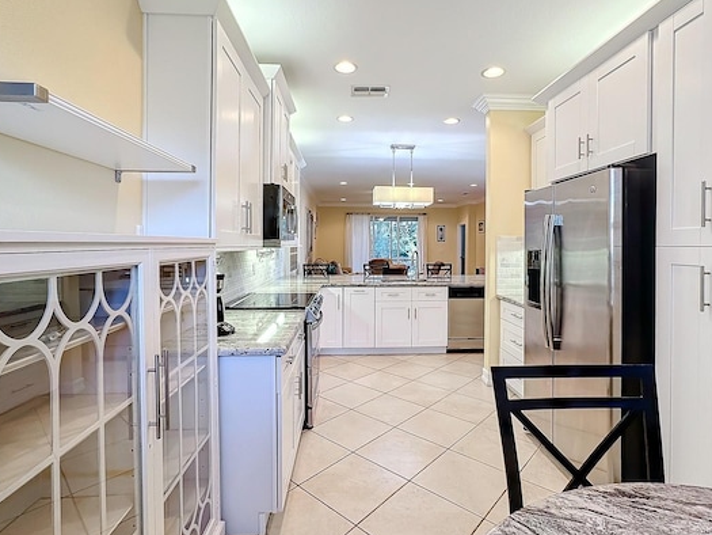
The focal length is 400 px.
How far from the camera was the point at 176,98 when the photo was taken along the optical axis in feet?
5.67

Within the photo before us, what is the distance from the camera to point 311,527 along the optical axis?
1937 millimetres

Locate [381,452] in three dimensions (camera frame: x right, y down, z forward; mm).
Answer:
(170, 1177, 2605)

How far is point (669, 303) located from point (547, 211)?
89 centimetres

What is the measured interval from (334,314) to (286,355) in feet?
9.18

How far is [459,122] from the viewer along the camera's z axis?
419 centimetres

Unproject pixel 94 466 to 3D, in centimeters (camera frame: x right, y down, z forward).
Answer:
(-60, 46, 97)

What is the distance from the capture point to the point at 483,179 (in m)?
7.73

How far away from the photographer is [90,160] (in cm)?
140

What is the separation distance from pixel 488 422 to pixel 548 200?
1.70 meters

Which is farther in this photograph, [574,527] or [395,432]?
[395,432]

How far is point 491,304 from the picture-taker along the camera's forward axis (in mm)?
3699

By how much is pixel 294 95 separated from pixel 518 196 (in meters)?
2.24

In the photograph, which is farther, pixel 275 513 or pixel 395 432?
pixel 395 432

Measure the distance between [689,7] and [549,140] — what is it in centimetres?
119

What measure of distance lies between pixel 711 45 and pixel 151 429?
7.80 feet

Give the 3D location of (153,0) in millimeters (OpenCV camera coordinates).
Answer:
(-835, -1108, 1624)

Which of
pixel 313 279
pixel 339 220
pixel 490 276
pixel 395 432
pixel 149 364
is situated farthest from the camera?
pixel 339 220

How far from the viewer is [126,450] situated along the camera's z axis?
1086 millimetres

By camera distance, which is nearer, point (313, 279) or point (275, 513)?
point (275, 513)

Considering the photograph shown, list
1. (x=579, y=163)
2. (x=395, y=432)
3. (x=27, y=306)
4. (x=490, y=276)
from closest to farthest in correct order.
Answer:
(x=27, y=306) < (x=579, y=163) < (x=395, y=432) < (x=490, y=276)

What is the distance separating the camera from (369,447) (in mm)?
2676

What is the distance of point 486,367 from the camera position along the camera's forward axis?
3.78m
